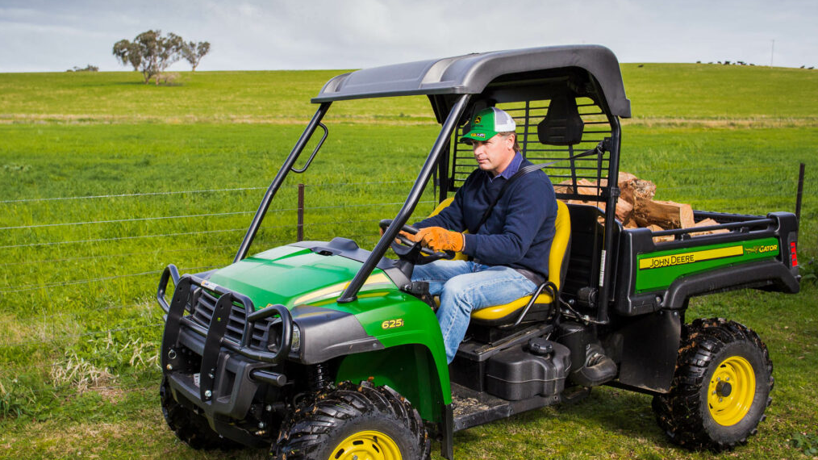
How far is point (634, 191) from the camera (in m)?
6.195
